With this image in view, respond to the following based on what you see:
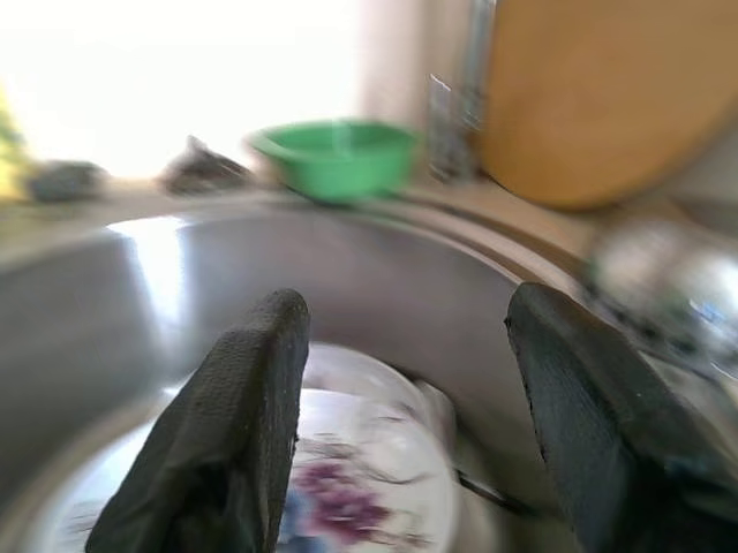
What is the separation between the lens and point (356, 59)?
457mm

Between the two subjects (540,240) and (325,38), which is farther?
(325,38)

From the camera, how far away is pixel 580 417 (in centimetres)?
6.9

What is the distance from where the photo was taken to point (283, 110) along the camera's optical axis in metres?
0.457

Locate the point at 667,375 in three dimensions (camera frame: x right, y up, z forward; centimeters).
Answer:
(13.3, -4.7, 20.7)

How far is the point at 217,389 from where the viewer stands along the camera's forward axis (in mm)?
63

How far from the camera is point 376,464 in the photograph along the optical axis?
11.98 inches

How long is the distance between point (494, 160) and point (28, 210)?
402 millimetres

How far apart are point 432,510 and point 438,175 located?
29.2 centimetres

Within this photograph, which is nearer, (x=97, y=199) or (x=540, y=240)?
(x=540, y=240)

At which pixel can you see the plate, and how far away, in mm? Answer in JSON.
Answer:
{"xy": [347, 497], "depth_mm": 280}

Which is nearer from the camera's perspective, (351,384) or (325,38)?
(351,384)

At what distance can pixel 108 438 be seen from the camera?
0.346m

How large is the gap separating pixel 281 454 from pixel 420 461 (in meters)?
0.247

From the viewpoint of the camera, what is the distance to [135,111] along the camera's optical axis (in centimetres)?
42.1

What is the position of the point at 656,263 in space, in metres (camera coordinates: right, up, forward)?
(0.140, 0.003, 0.227)

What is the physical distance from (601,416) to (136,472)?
64 millimetres

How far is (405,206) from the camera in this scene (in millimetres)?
402
